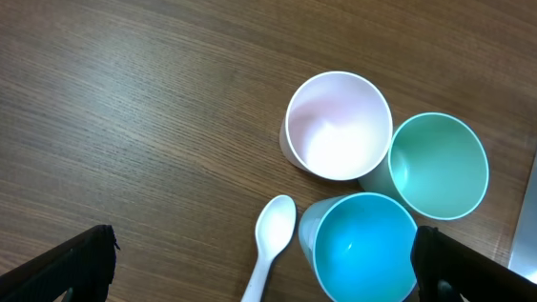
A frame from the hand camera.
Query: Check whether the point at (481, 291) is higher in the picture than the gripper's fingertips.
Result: No.
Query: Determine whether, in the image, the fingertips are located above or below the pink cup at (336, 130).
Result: Below.
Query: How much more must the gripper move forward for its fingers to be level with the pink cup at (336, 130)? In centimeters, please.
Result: Approx. 18.8 centimeters.
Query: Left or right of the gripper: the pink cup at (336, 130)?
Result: Right.
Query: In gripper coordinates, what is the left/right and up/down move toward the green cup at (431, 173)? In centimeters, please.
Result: 14.3 centimeters right and 7.7 centimeters down.
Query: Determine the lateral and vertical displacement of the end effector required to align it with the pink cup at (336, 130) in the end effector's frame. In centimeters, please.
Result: 6.6 centimeters right and 5.3 centimeters down.
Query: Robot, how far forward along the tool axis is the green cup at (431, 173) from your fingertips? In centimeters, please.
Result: Approx. 15.1 centimeters.
